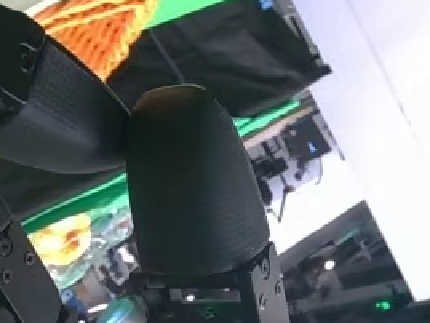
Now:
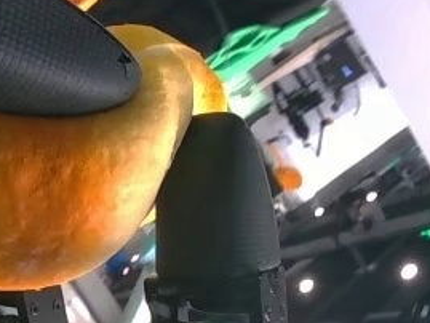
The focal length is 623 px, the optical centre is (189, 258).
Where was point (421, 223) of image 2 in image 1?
[375, 295]
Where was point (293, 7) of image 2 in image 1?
[265, 100]
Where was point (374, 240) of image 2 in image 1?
[330, 309]
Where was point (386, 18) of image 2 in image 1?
[350, 102]
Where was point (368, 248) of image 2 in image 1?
[324, 316]
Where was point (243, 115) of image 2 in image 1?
hidden
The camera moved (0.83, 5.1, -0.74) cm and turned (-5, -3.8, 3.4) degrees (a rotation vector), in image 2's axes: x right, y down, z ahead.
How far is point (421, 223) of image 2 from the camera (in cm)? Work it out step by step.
Same point in image 1: (375, 295)
Lens distortion: small
Corrected for the turn = (375, 295) rotated by (5, 3.8, -3.4) degrees = (421, 228)
Disparity in y = 228 - 223 = 5 px, too small to triangulate
Depth by eye ~ 562.0 cm
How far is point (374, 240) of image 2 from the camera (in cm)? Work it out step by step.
Same point in image 1: (330, 309)
Lens distortion: small
Corrected for the turn = (330, 309) rotated by (5, 3.8, -3.4) degrees = (375, 245)
Disparity in y = 245 - 240 = 5 px, too small to triangulate
Depth by eye ~ 590.3 cm
